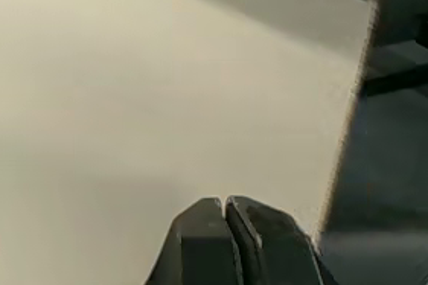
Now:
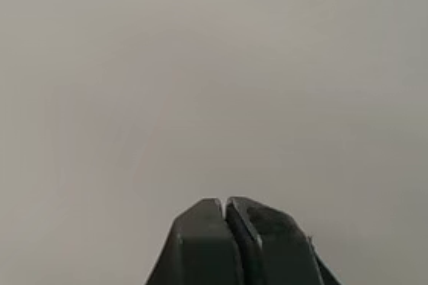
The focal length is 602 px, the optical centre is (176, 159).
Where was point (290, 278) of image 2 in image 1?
on the gripper
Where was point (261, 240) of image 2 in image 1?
on the gripper
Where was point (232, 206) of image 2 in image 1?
on the gripper
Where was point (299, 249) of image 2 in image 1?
on the gripper
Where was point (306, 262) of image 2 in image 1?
on the gripper
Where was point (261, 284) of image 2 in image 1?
on the gripper
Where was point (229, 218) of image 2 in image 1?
on the gripper
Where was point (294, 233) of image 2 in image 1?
on the gripper
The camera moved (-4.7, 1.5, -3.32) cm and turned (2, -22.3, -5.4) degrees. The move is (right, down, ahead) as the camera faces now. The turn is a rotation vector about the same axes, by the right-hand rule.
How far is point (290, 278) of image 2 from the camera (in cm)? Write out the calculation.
Match in image 1: it moves with the camera, so can't triangulate
Estimated depth ≈ 6.9 cm
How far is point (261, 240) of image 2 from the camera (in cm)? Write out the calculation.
Match in image 1: it moves with the camera, so can't triangulate
Estimated depth ≈ 7.5 cm
